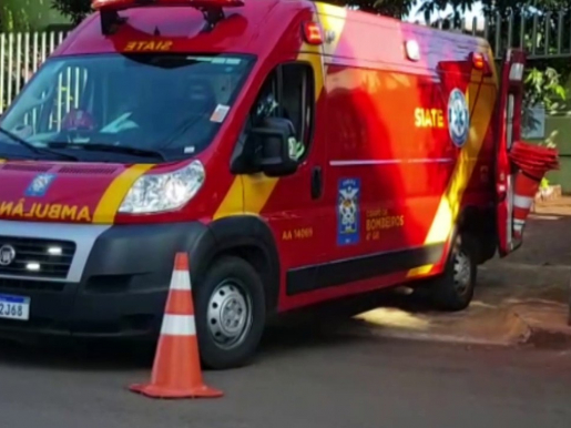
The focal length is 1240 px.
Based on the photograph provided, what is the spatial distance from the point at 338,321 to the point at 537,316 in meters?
1.73

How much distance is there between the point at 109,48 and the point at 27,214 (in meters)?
1.62

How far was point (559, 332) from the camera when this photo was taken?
960 cm

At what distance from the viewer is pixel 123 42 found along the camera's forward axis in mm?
8826

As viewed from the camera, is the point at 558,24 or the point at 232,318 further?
the point at 558,24

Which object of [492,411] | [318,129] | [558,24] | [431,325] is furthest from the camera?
[558,24]

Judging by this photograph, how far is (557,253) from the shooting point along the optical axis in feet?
48.5

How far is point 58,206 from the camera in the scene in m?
7.76

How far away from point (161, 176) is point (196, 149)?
1.16 ft

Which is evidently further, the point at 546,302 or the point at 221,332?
the point at 546,302

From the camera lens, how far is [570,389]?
26.2 feet

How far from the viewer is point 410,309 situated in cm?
1152

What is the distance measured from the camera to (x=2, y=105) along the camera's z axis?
1540 centimetres

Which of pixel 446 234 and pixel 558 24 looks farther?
pixel 558 24

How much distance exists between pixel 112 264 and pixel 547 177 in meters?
18.0

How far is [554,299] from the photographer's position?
11535mm

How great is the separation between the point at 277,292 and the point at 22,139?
6.78 feet

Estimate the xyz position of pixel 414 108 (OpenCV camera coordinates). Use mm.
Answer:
(1085, -893, 10432)

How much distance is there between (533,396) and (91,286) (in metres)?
2.84

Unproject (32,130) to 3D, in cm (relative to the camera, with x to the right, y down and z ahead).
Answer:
(-177, -59, 867)

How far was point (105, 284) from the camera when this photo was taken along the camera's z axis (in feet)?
25.2

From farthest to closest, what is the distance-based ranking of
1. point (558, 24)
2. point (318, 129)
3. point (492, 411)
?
point (558, 24)
point (318, 129)
point (492, 411)

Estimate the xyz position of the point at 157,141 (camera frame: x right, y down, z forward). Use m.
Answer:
(-0.84, -0.48, 8.13)
